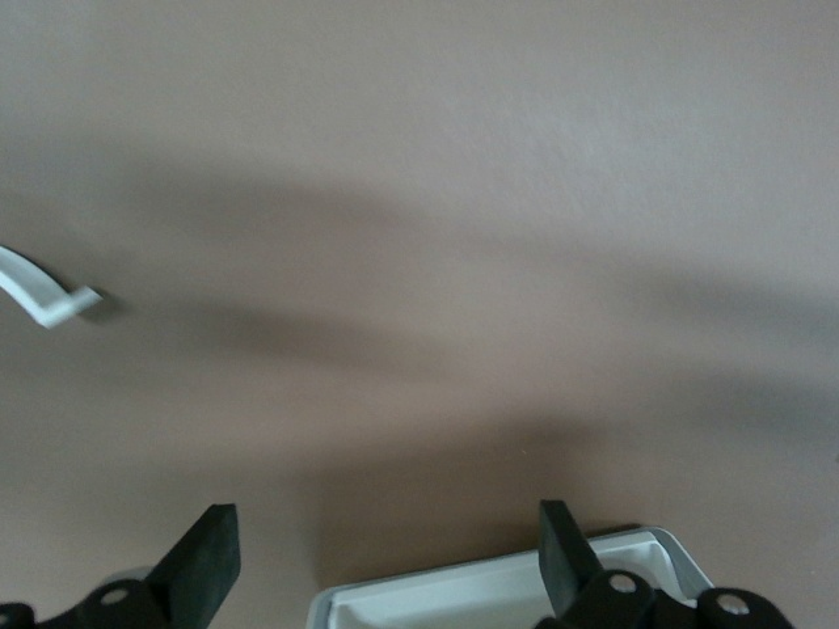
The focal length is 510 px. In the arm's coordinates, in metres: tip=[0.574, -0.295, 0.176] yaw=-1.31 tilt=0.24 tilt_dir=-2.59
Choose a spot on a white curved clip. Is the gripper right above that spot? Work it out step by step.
White curved clip: pixel (24, 281)
Where the gripper would land: (387, 324)
Gap right in the image ≈ -0.213 m
Gap up in the image ≈ 0.044 m
Image right, in the arm's axes = (cos(yaw), sin(yaw)) = (cos(-1.31), sin(-1.31)) = (0.258, -0.966)
Image up, in the arm's axes = (-sin(yaw), cos(yaw)) = (0.966, 0.258)
Move = gap right × image right + gap up × image up = -0.213 × (0.258, -0.966) + 0.044 × (0.966, 0.258) = (-0.012, 0.217) m
New position = tip + move = (0.574, -0.295) + (-0.012, 0.217) = (0.562, -0.078) m
Distance to move = √((-0.012)² + 0.217²) = 0.217 m
Lined up (within 0.02 m)? 0.217 ≥ 0.02, so no
